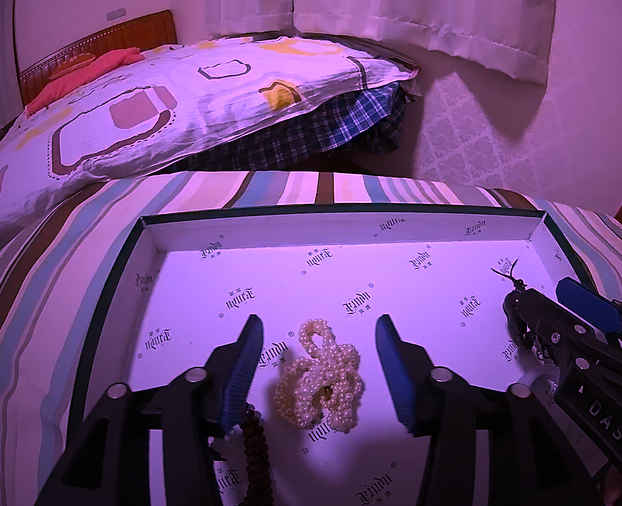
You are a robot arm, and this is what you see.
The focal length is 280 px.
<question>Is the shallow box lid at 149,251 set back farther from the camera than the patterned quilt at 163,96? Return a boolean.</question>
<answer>false</answer>
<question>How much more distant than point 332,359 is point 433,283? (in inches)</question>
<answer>1.9 inches</answer>
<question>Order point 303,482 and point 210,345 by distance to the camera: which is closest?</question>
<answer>point 303,482</answer>
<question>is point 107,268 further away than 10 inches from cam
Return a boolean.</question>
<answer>false</answer>
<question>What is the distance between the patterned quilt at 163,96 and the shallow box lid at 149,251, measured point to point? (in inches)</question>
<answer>16.4 inches</answer>
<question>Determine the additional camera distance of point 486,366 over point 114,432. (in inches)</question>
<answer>3.3 inches</answer>
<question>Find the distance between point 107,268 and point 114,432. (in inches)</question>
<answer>7.0 inches</answer>
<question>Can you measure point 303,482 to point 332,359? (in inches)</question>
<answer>2.5 inches</answer>
